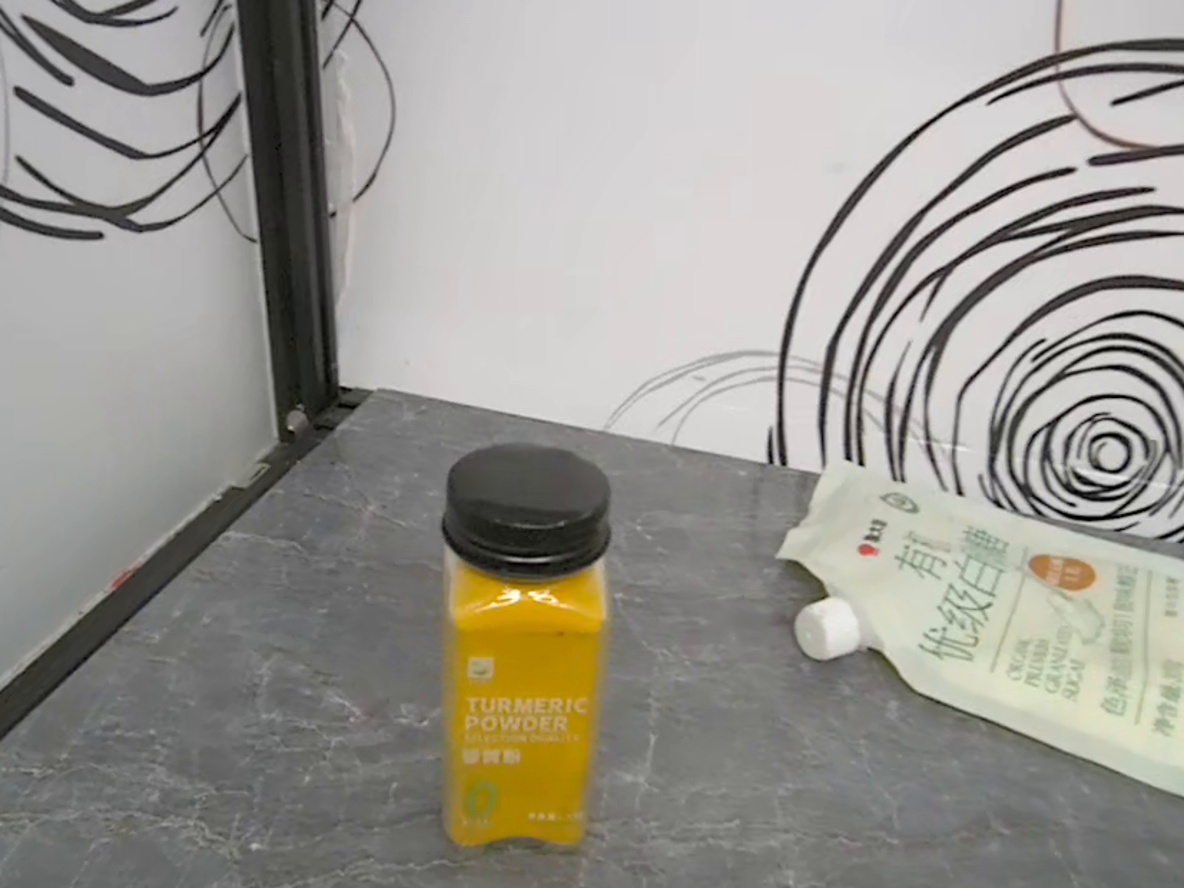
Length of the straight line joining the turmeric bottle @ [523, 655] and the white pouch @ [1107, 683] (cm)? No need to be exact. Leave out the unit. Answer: 23
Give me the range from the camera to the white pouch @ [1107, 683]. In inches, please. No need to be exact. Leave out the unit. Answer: 13
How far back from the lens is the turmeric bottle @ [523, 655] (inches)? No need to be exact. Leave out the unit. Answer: 10
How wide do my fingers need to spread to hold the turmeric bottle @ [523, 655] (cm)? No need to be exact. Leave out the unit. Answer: 4
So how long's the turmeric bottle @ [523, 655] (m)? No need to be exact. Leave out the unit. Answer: 0.11
